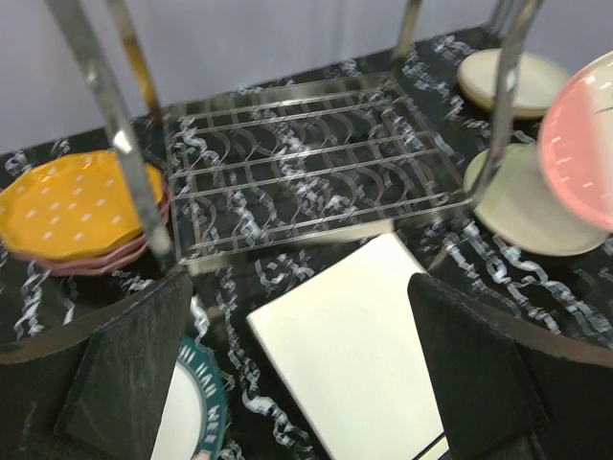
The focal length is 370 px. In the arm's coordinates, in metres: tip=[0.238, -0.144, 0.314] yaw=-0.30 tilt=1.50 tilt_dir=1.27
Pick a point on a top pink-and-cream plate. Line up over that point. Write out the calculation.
Top pink-and-cream plate: pixel (576, 138)
Going straight down, the gripper lands at: (292, 419)
Offset right in the picture ≈ 0.313 m
Offset up in the picture ≈ 0.268 m
Picture right, in the arm's axes = (cos(yaw), sin(yaw)) = (cos(-0.30), sin(-0.30)) = (0.955, -0.296)
Picture up, in the arm's axes = (-sin(yaw), cos(yaw)) = (0.296, 0.955)
Move = offset right * picture right + offset up * picture up = 0.313 * (0.955, -0.296) + 0.268 * (0.296, 0.955) = (0.378, 0.163) m
Target = tip + move = (0.238, -0.144) + (0.378, 0.163) = (0.616, 0.019) m
Distance to move = sqrt(0.378^2 + 0.163^2) = 0.412 m
Lined up to begin with (within 0.02 m)? 0.412 >= 0.02, so no
